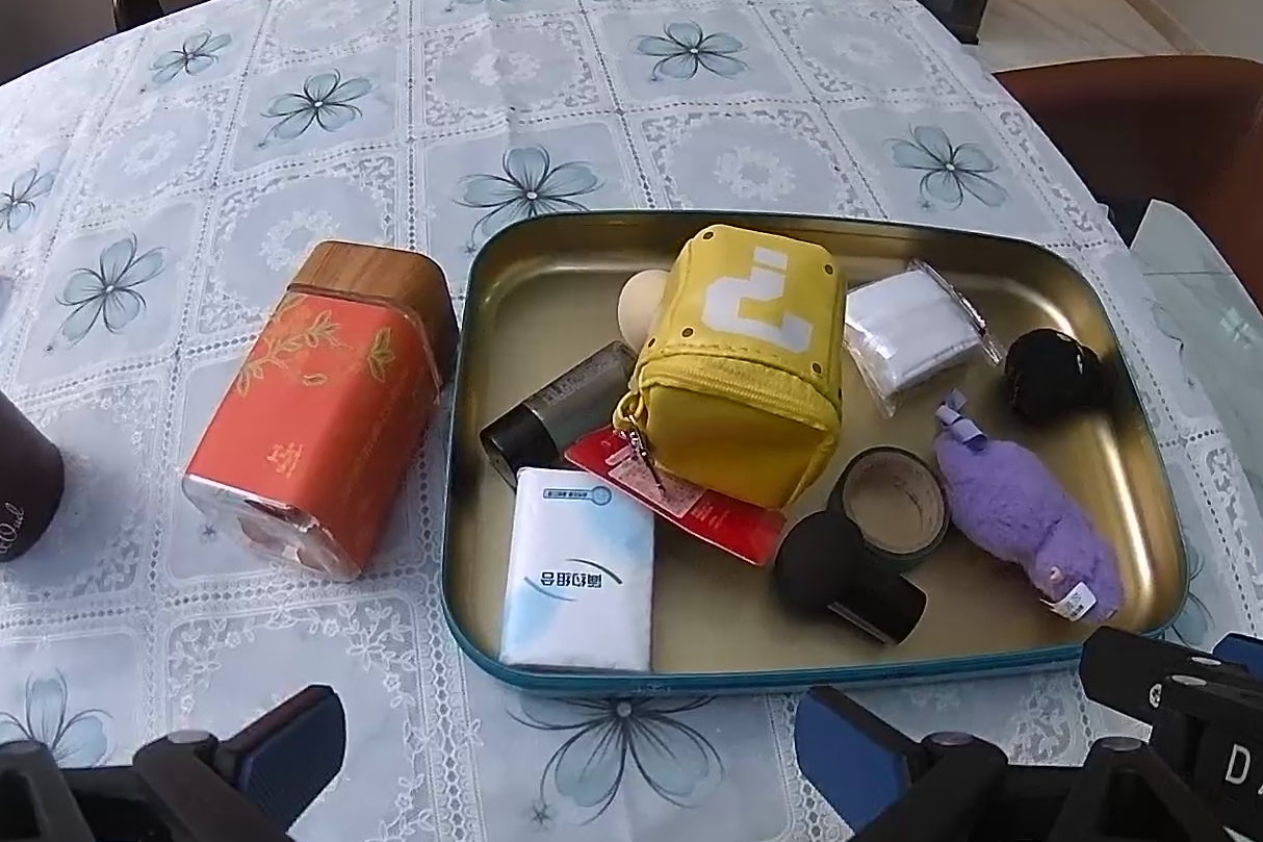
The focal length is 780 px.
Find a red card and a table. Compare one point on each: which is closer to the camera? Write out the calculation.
Red card: pixel (704, 506), depth ≈ 27.7 cm
Table: pixel (455, 84), depth ≈ 44.9 cm
Compare the depths: 27.7 < 44.9
Closer to the camera: red card
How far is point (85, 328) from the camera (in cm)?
37.8
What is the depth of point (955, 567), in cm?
29.6
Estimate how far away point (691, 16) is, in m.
0.481
